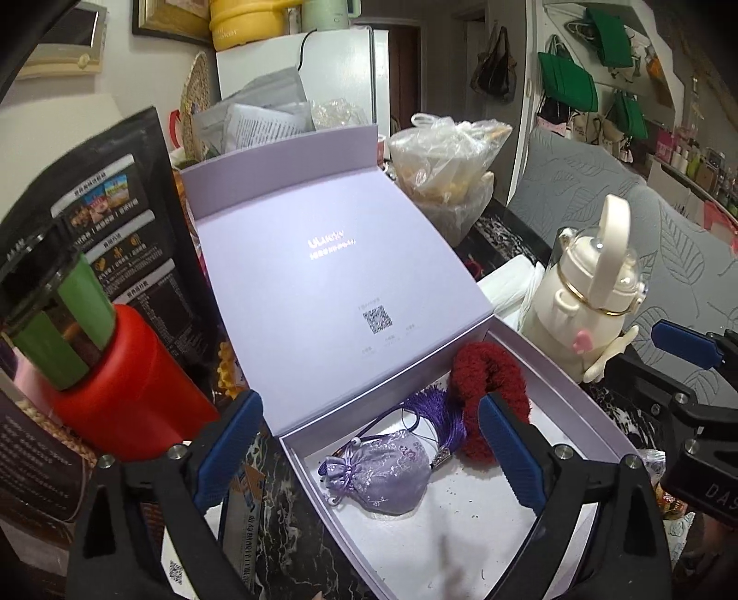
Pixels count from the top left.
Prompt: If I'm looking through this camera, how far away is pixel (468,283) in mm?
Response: 258 mm.

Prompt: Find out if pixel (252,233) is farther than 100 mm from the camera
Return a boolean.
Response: True

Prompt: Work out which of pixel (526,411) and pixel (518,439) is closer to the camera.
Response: Pixel (518,439).

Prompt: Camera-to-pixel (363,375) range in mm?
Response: 204 mm.

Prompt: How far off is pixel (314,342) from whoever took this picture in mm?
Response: 209 mm.

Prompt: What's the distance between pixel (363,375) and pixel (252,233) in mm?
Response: 162 mm.

